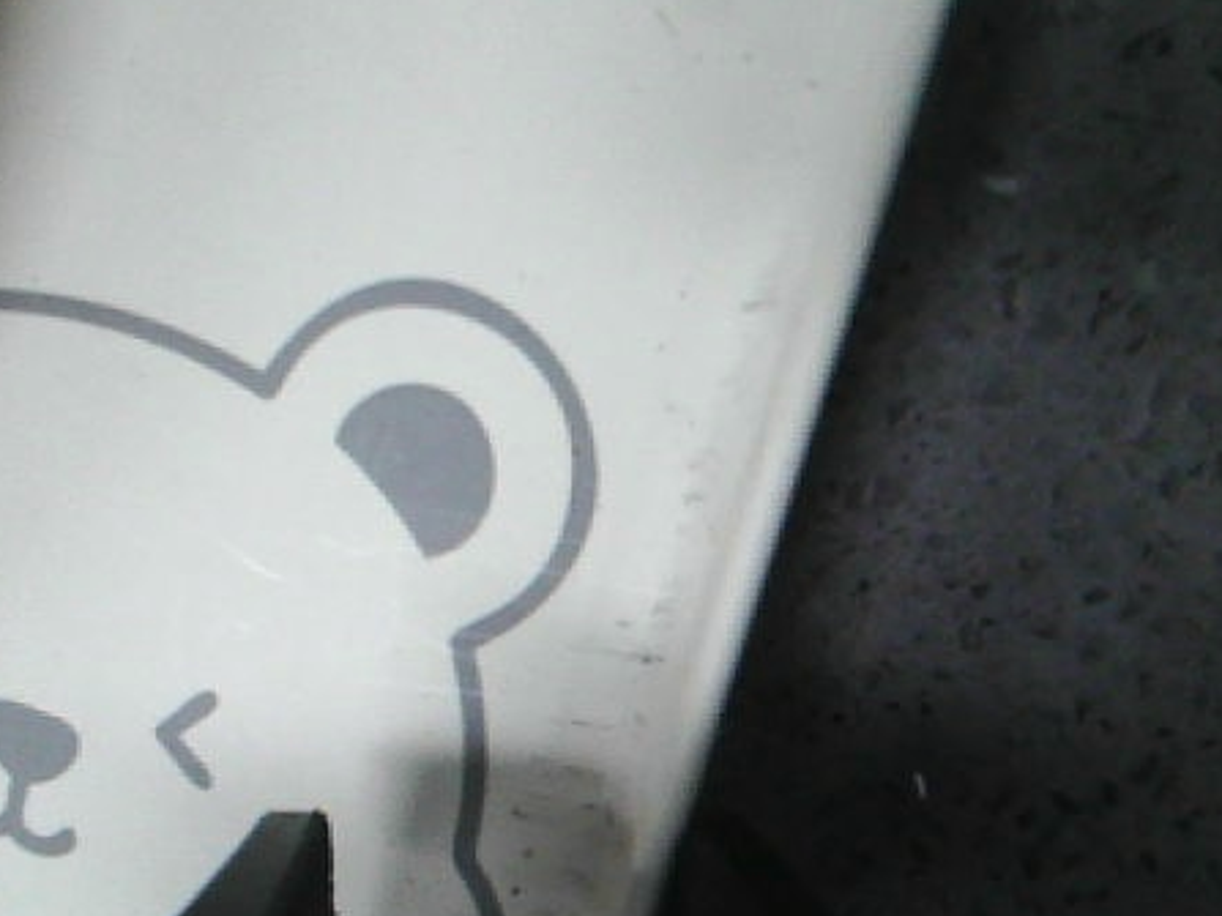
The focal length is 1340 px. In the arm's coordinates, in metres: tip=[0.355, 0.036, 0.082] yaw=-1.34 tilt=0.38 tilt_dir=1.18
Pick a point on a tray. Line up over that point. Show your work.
Tray: pixel (252, 392)
Going straight down, the gripper lands at: (528, 877)
Offset right in the picture ~ -0.030 m
Offset up in the picture ~ 0.045 m
Picture right, in the arm's axes = (cos(yaw), sin(yaw)) = (cos(-1.34), sin(-1.34)) = (0.229, -0.973)
Picture up, in the arm's axes = (-sin(yaw), cos(yaw)) = (0.973, 0.229)
Move = offset right * picture right + offset up * picture up = -0.030 * (0.229, -0.973) + 0.045 * (0.973, 0.229) = (0.037, 0.039) m
Target = tip + move = (0.355, 0.036) + (0.037, 0.039) = (0.392, 0.075) m
Length of the move = sqrt(0.037**2 + 0.039**2) = 0.054 m
Lined up to begin with (within 0.02 m)? 0.054 >= 0.02, so no
